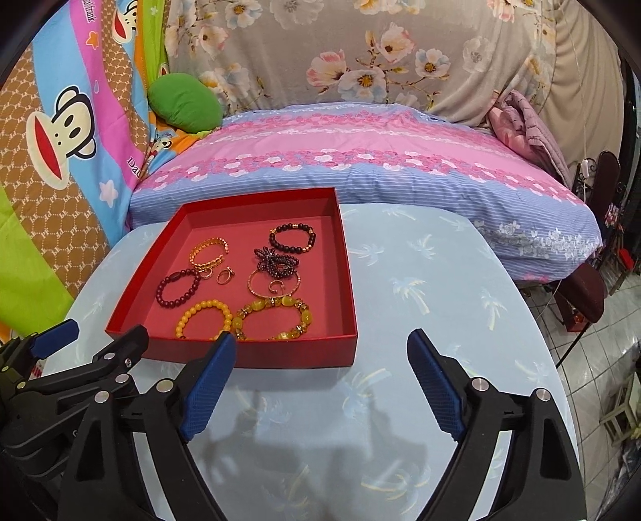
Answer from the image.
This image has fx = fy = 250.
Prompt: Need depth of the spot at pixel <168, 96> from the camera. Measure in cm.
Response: 59

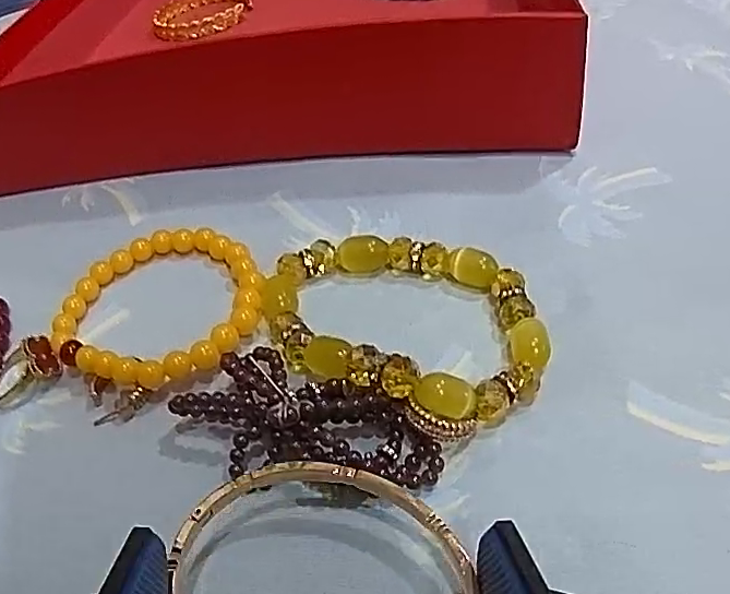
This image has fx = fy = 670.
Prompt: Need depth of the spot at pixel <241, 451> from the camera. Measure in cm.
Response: 15

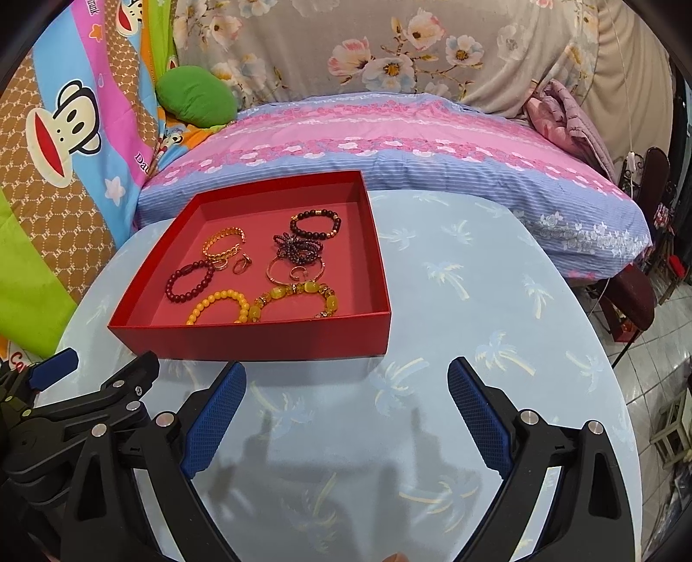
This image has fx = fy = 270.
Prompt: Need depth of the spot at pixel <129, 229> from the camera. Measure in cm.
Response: 39

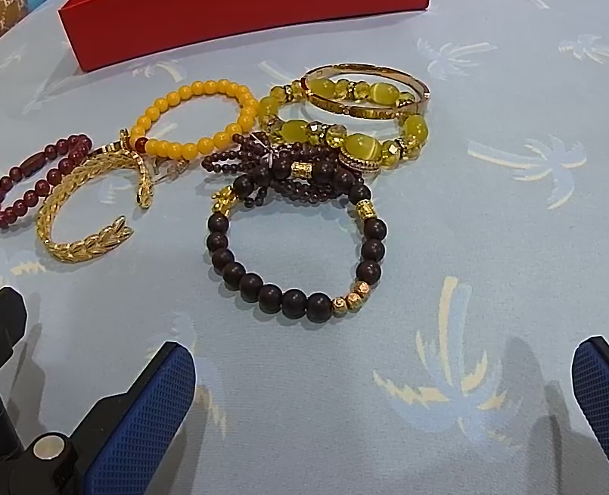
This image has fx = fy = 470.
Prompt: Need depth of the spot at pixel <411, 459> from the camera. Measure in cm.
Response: 11

